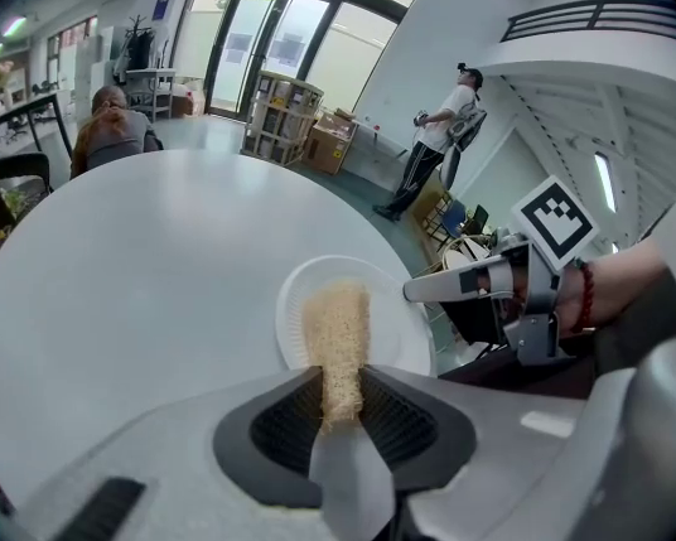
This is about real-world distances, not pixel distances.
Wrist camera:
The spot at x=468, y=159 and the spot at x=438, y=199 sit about 1.0 m from each other.
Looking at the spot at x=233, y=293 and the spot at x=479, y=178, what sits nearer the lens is the spot at x=233, y=293.
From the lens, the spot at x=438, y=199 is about 3.3 m away.
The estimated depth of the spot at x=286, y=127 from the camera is 1.7 m.
